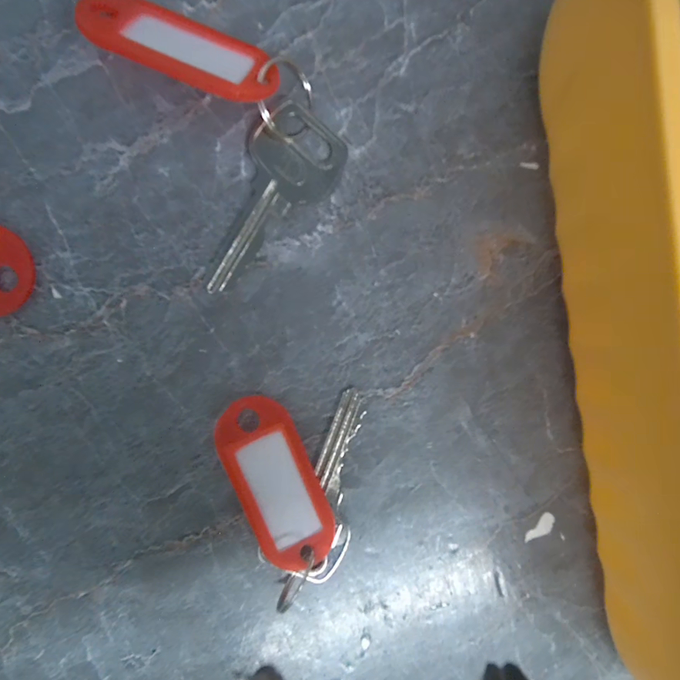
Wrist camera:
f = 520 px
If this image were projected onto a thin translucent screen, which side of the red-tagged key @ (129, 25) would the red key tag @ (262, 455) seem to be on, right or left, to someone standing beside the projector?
right
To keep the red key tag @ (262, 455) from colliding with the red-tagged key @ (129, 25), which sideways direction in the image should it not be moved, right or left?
left
